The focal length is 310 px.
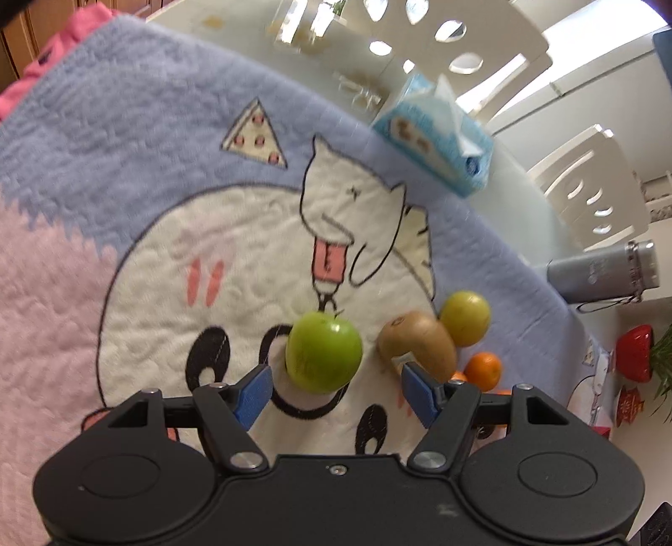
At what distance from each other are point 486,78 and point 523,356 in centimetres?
43.8

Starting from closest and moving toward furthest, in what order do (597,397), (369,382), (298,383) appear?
1. (298,383)
2. (369,382)
3. (597,397)

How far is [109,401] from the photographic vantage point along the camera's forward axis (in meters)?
0.152

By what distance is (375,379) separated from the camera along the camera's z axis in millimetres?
237

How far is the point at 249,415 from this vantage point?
107 millimetres

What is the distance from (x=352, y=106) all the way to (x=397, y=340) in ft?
0.827

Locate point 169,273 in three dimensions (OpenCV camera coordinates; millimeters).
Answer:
(-108, -13, 181)

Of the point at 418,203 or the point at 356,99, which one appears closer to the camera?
the point at 418,203

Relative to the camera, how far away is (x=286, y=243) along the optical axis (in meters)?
0.219

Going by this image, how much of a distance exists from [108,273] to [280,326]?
0.406ft

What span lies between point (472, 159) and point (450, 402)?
28.8 cm

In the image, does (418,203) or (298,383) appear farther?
(418,203)

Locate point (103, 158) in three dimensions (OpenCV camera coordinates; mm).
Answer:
(-169, -97, 163)

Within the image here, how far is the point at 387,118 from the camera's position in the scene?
27.2 centimetres

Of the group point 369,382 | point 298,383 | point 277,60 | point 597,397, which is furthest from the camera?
point 597,397

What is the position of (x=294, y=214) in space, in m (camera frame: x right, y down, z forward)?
(-0.032, -0.057, 0.224)

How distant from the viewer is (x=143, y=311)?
0.560ft

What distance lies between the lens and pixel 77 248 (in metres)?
0.152

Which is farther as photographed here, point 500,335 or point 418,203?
point 500,335

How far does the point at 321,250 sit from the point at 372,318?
6.5 cm

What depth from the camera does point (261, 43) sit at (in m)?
0.261

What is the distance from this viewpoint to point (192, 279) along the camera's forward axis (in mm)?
187

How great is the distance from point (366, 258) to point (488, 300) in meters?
0.152
